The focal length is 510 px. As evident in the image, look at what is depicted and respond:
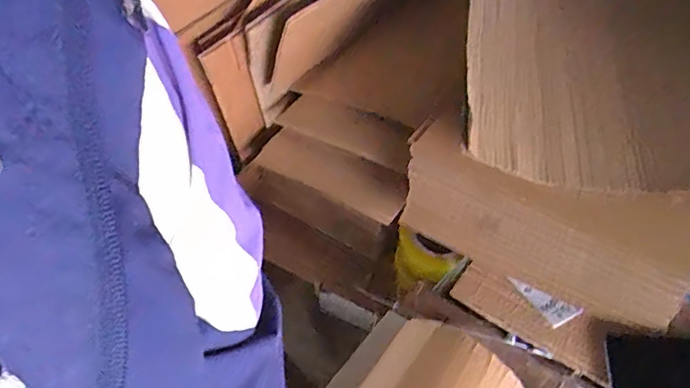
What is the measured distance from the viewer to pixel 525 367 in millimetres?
589

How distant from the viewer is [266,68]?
2.810 ft

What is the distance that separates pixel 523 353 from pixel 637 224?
20.4 centimetres

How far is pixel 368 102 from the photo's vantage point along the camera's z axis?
965 mm

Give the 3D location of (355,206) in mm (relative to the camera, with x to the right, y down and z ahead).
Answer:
(17, 20, 787)

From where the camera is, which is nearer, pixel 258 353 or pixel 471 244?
pixel 258 353

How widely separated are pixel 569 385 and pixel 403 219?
29.4cm

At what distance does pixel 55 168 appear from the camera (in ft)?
0.458

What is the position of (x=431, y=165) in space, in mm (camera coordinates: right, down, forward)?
(113, -36, 654)

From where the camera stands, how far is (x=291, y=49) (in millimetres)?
999

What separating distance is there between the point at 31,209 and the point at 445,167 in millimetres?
544

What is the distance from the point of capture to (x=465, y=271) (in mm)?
652

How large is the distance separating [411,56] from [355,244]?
1.111ft

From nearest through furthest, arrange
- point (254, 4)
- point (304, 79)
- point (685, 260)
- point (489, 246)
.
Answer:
point (685, 260)
point (489, 246)
point (254, 4)
point (304, 79)

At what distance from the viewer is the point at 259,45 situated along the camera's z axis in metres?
0.830

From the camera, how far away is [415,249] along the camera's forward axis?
76.8 centimetres

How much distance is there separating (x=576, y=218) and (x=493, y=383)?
205 mm

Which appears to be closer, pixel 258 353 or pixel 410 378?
pixel 258 353

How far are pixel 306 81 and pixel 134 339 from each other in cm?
90.0

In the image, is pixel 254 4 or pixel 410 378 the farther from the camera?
pixel 254 4

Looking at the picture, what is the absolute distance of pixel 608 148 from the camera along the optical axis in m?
0.713

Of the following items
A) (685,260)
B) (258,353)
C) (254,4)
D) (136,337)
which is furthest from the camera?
(254,4)

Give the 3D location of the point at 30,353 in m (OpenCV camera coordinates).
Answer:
(-0.083, 0.043, 0.141)
